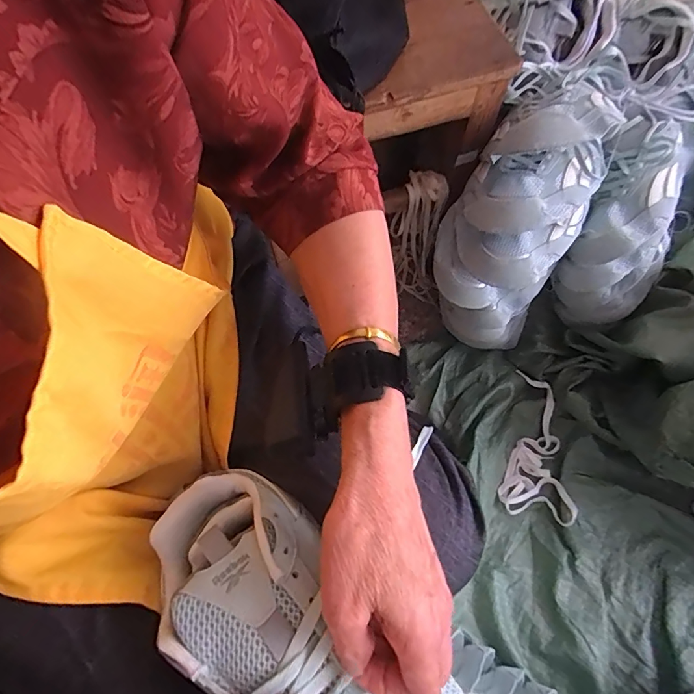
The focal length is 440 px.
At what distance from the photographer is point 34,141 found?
18.0cm

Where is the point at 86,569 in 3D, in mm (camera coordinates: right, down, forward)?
(-172, 147, 289)

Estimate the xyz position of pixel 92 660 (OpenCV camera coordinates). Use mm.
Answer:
(-156, 193, 268)

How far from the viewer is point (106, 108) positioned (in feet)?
0.65

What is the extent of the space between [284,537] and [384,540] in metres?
0.09

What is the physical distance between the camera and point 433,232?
0.73 metres

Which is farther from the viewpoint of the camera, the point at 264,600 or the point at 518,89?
the point at 518,89

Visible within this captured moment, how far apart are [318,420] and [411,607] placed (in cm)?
10.8

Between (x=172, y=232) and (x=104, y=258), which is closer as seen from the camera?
(x=104, y=258)

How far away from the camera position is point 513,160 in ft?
1.86

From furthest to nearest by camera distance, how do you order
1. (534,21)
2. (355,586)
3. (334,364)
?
1. (534,21)
2. (334,364)
3. (355,586)

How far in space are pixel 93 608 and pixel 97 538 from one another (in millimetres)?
42

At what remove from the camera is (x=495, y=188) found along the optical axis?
21.52 inches

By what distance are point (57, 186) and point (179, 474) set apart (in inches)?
9.01

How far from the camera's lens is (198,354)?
337 millimetres

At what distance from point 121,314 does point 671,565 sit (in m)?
0.86

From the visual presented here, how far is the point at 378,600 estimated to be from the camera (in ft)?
0.69

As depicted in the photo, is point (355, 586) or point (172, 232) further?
point (172, 232)

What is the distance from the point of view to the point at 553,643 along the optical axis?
63.9 centimetres

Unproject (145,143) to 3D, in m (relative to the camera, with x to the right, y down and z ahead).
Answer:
(-0.100, -0.100, 0.216)

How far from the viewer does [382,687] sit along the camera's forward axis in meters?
0.24

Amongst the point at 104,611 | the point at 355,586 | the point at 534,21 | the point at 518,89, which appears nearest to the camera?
the point at 355,586
